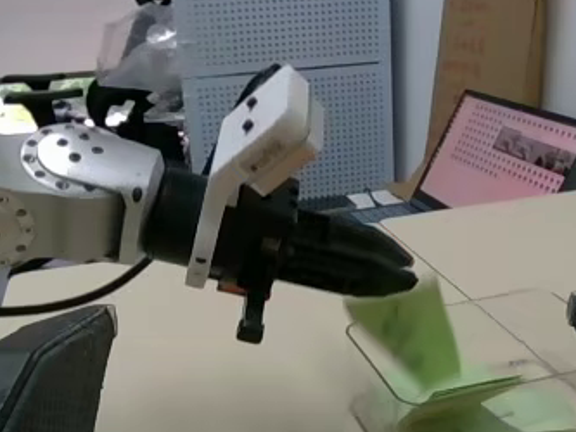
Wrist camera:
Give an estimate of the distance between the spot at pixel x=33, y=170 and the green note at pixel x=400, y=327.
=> I'd say 20.9 centimeters.
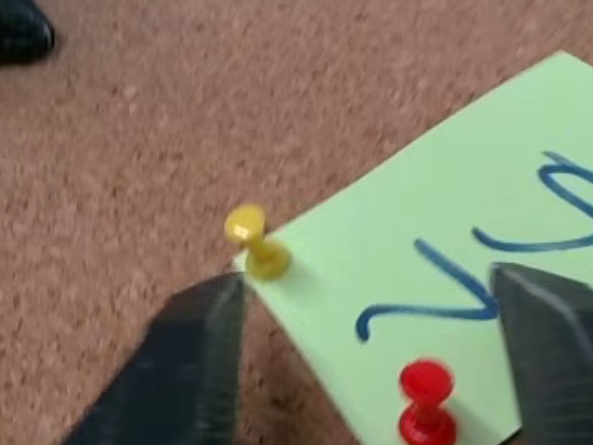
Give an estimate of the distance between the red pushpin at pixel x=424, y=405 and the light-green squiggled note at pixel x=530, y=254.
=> I'd say 3.6 centimeters.
